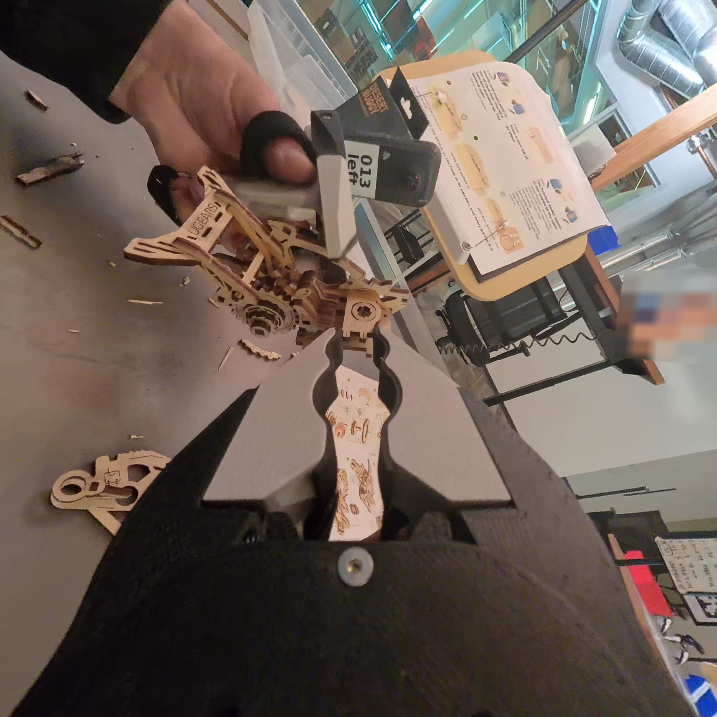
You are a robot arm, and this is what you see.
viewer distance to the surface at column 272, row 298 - 141mm
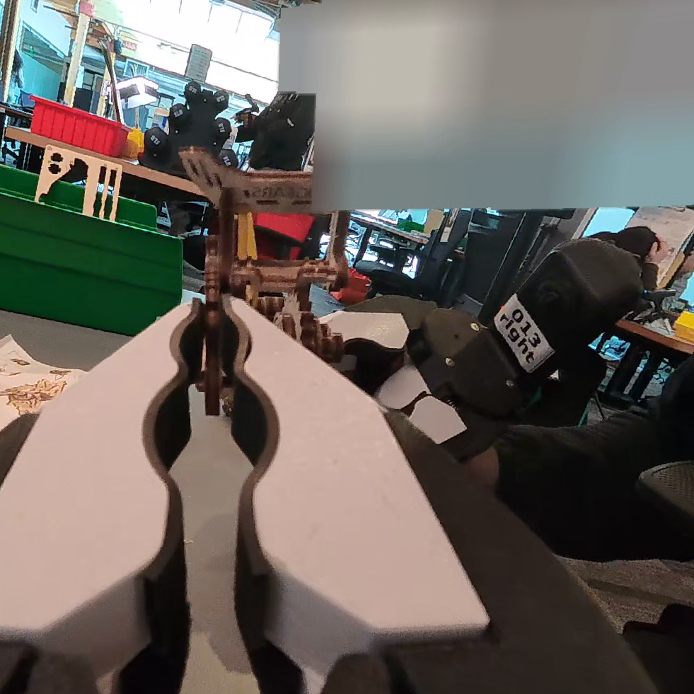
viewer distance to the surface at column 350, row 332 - 323mm
